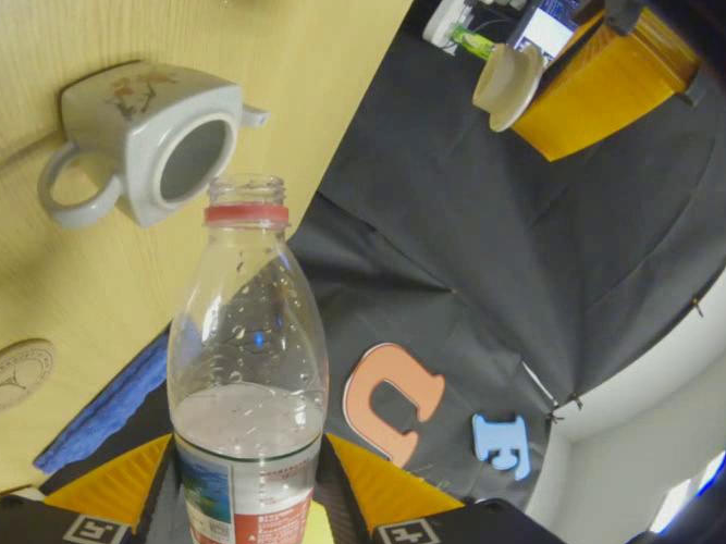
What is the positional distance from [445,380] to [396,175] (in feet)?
2.156

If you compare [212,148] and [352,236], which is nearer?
[212,148]

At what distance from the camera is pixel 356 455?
0.116m

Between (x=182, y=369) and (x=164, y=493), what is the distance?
0.051m

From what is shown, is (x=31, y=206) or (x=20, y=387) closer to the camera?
(x=31, y=206)

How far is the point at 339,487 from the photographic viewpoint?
0.096m

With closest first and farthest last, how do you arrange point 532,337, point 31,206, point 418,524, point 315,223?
point 418,524
point 31,206
point 315,223
point 532,337

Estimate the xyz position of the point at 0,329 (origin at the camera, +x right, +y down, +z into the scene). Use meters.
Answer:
(-0.288, 0.052, 0.161)

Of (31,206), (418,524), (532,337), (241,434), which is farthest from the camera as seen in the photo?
(532,337)

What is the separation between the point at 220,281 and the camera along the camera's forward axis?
99mm

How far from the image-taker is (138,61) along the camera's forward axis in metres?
0.141

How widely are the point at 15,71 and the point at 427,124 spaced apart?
90.0 centimetres

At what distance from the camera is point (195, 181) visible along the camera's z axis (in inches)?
7.20

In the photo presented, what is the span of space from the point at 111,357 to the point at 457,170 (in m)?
0.915

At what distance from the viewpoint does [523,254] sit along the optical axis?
0.971 metres

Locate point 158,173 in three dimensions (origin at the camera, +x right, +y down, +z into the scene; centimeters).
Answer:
(-9.6, -5.7, 14.1)

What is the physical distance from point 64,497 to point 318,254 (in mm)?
877

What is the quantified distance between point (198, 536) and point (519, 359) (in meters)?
1.349

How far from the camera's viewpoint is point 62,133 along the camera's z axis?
131mm

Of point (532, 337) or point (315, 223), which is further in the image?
point (532, 337)

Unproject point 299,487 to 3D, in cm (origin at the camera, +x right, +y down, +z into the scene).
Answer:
(-1.7, 8.9, 10.3)

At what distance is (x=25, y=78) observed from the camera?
0.267ft

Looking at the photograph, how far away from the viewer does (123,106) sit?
112 millimetres
